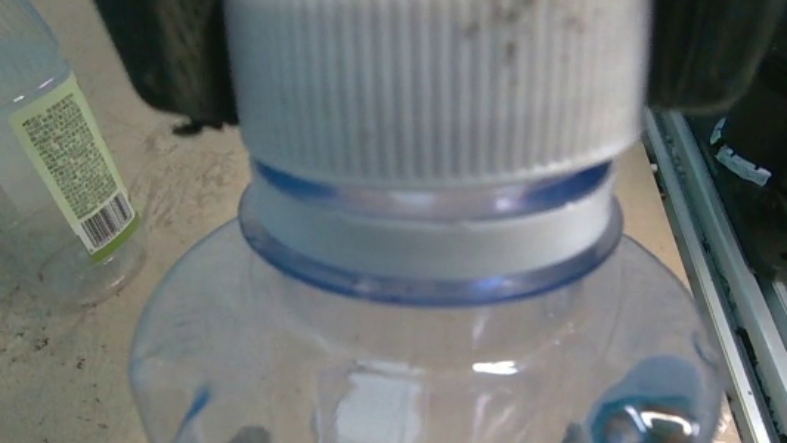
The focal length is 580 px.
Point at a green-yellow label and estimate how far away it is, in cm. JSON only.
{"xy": [55, 127], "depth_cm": 23.3}
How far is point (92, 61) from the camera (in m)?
0.462
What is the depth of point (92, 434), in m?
0.251
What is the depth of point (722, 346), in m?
0.291
